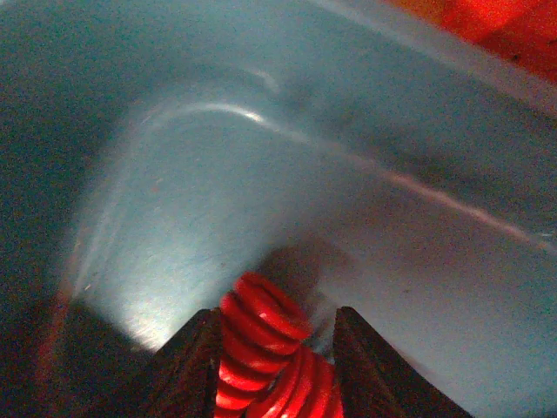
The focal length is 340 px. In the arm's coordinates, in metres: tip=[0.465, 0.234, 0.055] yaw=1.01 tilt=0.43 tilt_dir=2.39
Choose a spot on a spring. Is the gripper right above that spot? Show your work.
Spring: at (265, 326)
Where the gripper would land: (276, 312)
Error right in the image ≈ -0.003 m
Error up in the image ≈ -0.004 m
Image right, in the arm's axes = (cos(yaw), sin(yaw)) = (cos(1.01), sin(1.01)) = (0.532, 0.847)
Image up, in the arm's axes = (-sin(yaw), cos(yaw)) = (-0.847, 0.532)
Move = error right × image right + error up × image up = -0.003 × (0.532, 0.847) + (-0.004) × (-0.847, 0.532) = (0.002, -0.005) m
New position = tip + move = (0.465, 0.234) + (0.002, -0.005) = (0.467, 0.229) m
Length of the move = √(0.002² + (-0.005)²) = 0.005 m
Lined up (within 0.02 m)? 0.005 < 0.02, so yes
